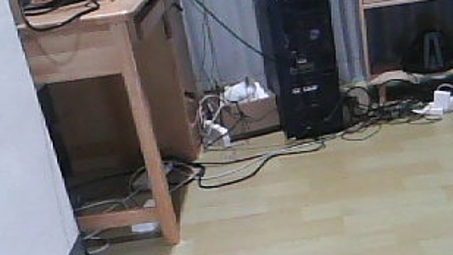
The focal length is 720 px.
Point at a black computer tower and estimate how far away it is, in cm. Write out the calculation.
Location: (292, 6)
Edge pixels: (265, 63), (334, 52)
Span in pixels = √((334 − 265)² + (63 − 52)²) = 70 px
True span ≈ 27.1 cm
Depth = focal length × true span / span in pixels = 720 × 27.1 / 70 = 278.7 cm
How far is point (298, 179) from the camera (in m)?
2.422
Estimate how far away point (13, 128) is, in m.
1.813
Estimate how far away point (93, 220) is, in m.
2.038
